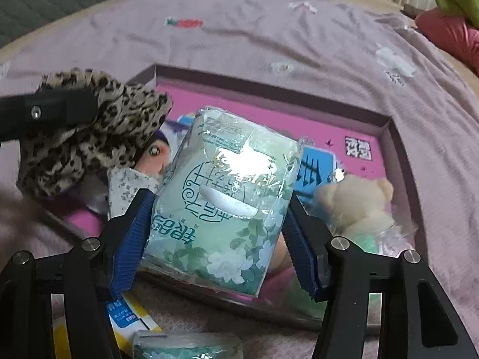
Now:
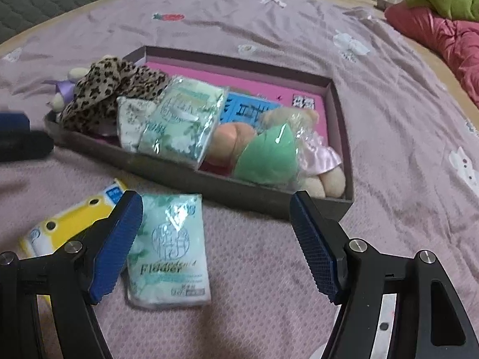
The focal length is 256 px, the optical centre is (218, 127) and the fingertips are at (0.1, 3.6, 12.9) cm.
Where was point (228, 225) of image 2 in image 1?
[273, 352]
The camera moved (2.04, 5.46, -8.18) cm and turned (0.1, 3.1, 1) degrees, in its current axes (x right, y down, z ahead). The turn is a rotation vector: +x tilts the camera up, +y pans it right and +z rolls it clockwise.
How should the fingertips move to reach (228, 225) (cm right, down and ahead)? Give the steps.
In image 1: (273, 352)
Lens distortion: too large to triangulate
Depth by eye ~ 18.6 cm
Right of the camera ~ 0.8 cm
Down from the camera ~ 7.5 cm
Offset = (right, down, depth) - fingertips = (0.8, 7.5, 18.6) - (0.1, 3.6, 12.9) = (0.7, 3.9, 5.7) cm
Is that point where the fingertips would close? no
